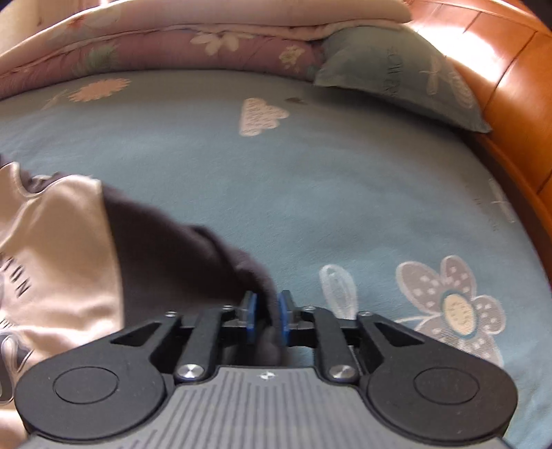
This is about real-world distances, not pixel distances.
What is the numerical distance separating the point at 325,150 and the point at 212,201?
0.17 m

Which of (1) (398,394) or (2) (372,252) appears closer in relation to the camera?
(1) (398,394)

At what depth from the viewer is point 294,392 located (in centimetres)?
5.3

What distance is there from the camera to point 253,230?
8.57 inches

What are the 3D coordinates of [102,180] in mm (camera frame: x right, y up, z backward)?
(-178, 61, -231)

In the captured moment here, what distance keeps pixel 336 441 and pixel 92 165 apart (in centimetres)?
32.9

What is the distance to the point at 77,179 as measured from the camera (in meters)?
0.18

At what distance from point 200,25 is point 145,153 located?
464 millimetres

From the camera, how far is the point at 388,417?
0.04 meters

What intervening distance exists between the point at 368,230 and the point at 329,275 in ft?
0.24

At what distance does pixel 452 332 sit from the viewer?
176mm

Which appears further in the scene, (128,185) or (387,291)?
(128,185)

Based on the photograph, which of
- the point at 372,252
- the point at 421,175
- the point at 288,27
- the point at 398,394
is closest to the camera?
the point at 398,394

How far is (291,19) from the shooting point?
44.4cm

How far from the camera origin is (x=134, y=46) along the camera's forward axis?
0.45m

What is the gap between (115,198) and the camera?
0.571ft

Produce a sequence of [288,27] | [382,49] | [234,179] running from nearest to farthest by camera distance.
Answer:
[234,179]
[382,49]
[288,27]

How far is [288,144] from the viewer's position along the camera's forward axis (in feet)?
1.02

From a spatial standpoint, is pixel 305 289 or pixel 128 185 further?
pixel 128 185

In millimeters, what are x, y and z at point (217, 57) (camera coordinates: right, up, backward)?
(-116, 419, -484)

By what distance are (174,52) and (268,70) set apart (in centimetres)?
23.6

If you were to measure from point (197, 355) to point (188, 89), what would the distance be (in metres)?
0.48

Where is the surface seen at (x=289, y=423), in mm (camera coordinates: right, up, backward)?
(5, -39, -43)
